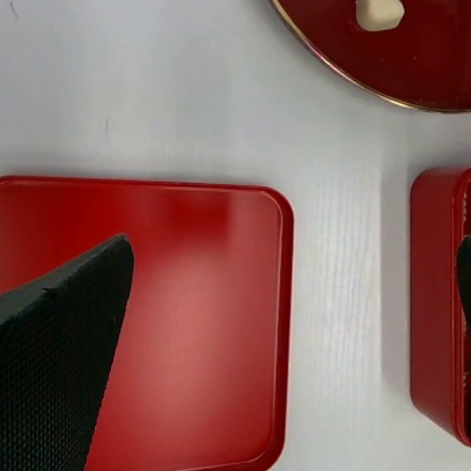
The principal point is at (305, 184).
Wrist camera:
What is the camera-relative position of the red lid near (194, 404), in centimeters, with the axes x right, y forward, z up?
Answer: (-7.0, 33.0, -13.7)
